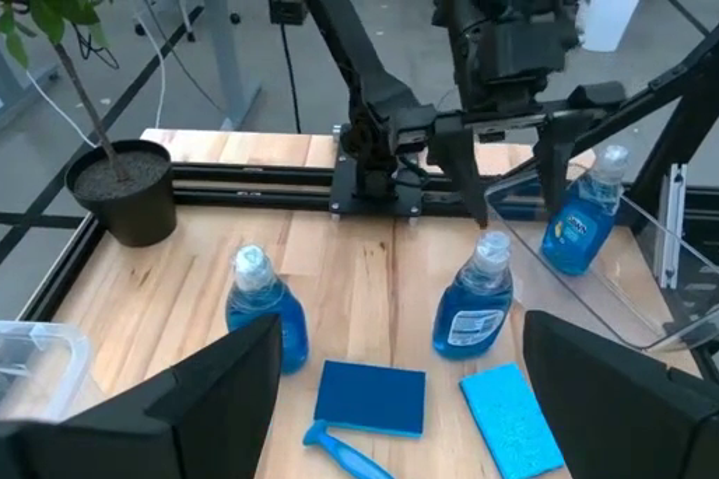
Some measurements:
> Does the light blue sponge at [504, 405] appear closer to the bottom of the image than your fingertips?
Yes.
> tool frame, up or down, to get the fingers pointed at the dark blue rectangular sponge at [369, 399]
You'd move down.
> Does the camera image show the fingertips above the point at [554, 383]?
Yes.
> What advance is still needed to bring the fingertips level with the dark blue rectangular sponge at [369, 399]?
Still 27.2 cm.
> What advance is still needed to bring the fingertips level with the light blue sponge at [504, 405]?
Still 26.7 cm.
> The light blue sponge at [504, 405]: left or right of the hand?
Easy: right.
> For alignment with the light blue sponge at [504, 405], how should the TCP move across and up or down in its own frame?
It's 12.3 cm right and 23.1 cm down in the gripper's frame.
